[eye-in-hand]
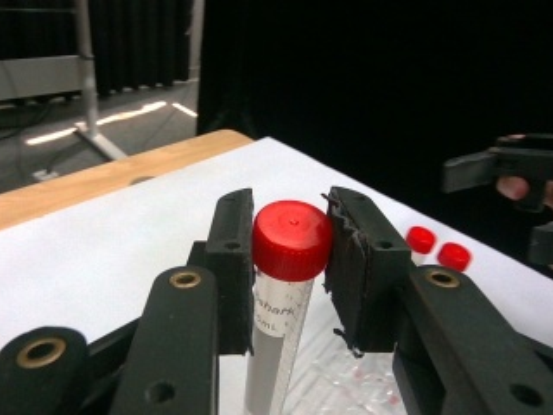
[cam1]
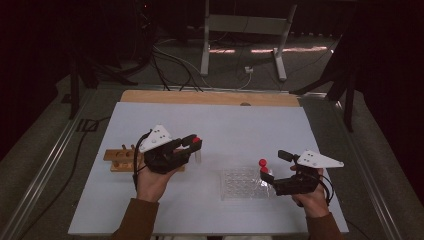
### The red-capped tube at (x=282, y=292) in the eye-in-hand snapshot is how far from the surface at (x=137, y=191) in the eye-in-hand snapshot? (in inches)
Approximately 16.6 in.

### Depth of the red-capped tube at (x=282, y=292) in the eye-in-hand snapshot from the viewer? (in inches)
It's about 3.9 in away.

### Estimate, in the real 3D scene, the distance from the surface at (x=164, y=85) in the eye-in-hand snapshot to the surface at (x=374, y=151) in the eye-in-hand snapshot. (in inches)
Just about 73.3 in.

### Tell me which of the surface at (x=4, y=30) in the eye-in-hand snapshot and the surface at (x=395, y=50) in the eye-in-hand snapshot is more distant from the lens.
The surface at (x=4, y=30) in the eye-in-hand snapshot is farther.

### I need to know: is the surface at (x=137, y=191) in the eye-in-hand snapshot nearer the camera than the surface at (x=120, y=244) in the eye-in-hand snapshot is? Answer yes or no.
no

